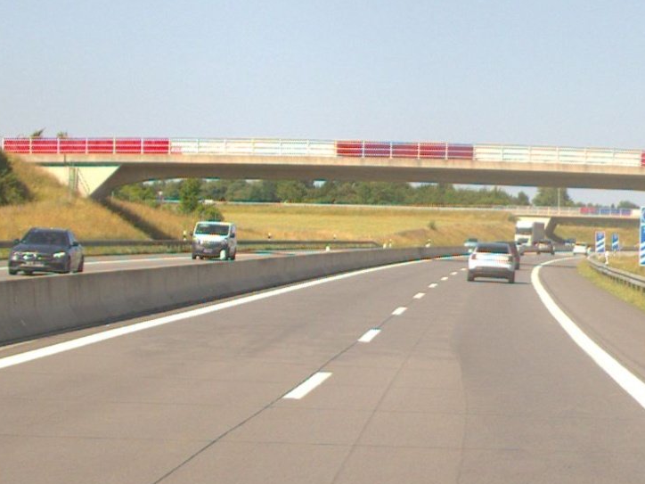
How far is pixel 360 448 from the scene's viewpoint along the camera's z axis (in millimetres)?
22150

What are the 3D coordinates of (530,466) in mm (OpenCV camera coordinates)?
(1404, 1509, 20575)

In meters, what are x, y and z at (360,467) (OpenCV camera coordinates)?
(0.25, 1.48, 20.10)

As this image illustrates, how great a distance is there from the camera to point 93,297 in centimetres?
4802

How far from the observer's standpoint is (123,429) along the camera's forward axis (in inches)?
928

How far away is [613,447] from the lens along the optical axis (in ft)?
75.4

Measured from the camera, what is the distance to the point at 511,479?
64.1 ft

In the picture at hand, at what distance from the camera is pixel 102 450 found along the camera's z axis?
2125cm

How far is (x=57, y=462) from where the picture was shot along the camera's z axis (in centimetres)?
2015

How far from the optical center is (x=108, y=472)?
771 inches

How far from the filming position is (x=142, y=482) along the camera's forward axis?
61.3 ft
